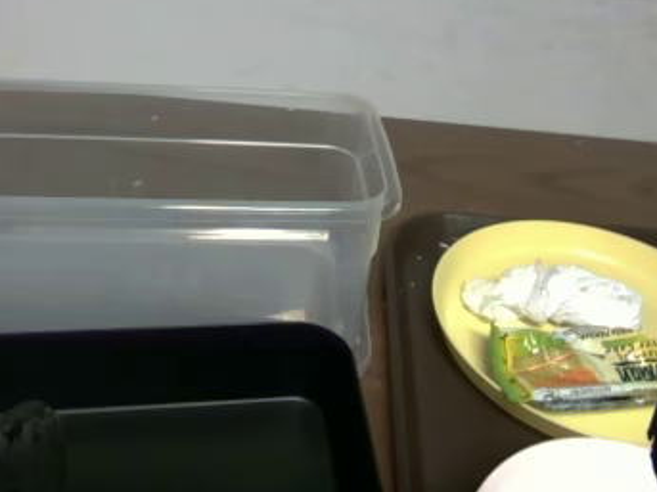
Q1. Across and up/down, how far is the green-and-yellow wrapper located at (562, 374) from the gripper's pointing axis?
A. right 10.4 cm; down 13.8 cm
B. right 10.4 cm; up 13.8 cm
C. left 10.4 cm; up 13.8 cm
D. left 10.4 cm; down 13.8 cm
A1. A

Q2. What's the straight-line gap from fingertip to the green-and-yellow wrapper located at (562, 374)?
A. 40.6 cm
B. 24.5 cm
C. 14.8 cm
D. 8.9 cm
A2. B

